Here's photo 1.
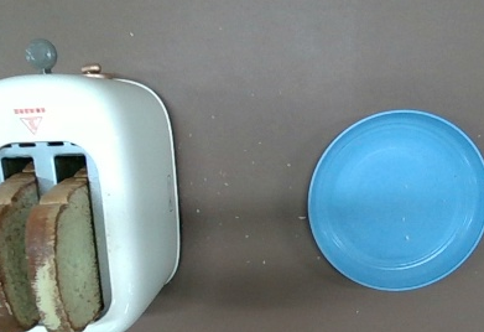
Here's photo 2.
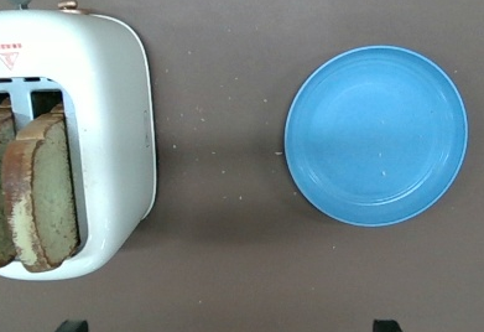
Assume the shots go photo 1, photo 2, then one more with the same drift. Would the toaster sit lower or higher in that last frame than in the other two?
higher
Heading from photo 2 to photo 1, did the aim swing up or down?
up
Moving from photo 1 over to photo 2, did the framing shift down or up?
down
